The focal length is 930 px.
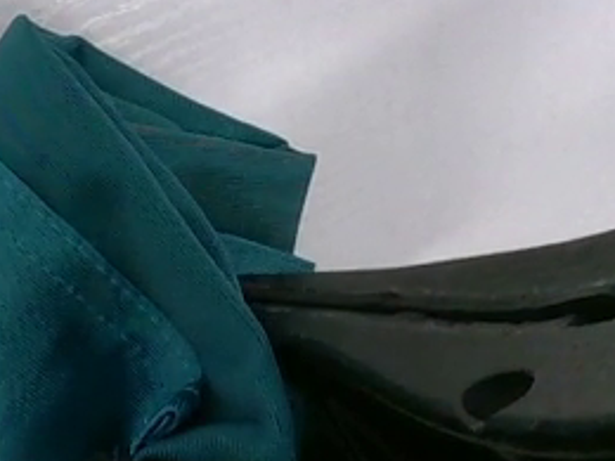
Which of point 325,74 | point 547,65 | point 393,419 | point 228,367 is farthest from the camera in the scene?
point 547,65

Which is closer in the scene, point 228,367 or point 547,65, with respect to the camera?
point 228,367

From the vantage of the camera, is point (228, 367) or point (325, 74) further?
point (325, 74)

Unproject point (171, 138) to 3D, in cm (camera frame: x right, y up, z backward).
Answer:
(-2.4, 1.6, -16.7)

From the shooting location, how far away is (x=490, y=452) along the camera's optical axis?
3.97 inches

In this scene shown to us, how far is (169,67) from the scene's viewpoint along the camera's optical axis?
18.5cm

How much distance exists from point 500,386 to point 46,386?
7.2cm

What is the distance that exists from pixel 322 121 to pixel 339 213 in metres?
0.021

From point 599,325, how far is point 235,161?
88 mm

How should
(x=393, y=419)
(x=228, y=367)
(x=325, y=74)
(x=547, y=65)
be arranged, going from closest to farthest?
(x=393, y=419) < (x=228, y=367) < (x=325, y=74) < (x=547, y=65)

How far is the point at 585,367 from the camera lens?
97 mm

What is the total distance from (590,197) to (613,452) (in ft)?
0.612

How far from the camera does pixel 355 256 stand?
0.219 metres

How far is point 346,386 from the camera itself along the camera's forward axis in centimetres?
12.5

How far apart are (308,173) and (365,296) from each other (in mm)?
59

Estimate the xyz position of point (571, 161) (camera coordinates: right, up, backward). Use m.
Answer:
(0.067, 0.017, -0.256)

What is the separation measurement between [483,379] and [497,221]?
0.464 feet

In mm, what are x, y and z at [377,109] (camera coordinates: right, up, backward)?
(15, 26, -216)

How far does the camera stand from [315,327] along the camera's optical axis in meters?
0.135

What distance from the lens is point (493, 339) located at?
0.114 m

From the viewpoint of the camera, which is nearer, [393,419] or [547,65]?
[393,419]

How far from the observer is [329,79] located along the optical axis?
207 mm

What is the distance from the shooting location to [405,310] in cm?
13.0
